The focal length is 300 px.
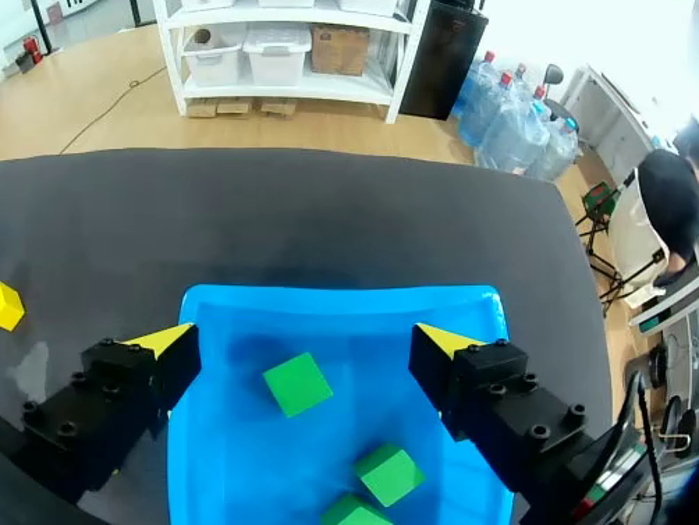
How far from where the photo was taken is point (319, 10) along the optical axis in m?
0.863

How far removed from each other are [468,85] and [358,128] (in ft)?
2.196

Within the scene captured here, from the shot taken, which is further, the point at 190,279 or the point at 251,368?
the point at 190,279

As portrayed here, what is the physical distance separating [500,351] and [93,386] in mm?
115

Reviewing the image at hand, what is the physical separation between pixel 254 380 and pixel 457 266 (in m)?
0.186

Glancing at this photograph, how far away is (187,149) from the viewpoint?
0.250 meters

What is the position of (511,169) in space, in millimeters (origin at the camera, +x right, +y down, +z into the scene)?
(806, -424, 1232)

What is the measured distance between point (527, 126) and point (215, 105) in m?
1.513

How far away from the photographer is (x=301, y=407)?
0.464 feet

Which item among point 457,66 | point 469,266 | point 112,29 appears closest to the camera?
point 469,266

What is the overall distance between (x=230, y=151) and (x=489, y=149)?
1.393 metres

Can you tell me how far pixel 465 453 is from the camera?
16.8 cm

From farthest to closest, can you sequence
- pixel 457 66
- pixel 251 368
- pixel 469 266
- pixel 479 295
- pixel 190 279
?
pixel 457 66 > pixel 469 266 > pixel 190 279 > pixel 251 368 > pixel 479 295

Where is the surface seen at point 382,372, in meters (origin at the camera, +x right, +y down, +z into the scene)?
(0.024, 0.077, 0.194)

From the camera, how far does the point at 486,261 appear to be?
0.839ft

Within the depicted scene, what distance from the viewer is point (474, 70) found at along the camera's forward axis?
121.9cm

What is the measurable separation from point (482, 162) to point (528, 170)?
0.255 m

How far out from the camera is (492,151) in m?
1.272

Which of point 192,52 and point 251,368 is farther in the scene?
point 192,52

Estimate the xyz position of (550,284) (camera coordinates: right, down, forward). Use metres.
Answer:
(0.215, 0.030, 0.260)

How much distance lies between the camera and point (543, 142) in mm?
1026

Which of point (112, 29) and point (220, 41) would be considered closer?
point (220, 41)

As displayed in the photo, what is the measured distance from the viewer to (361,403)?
0.601ft
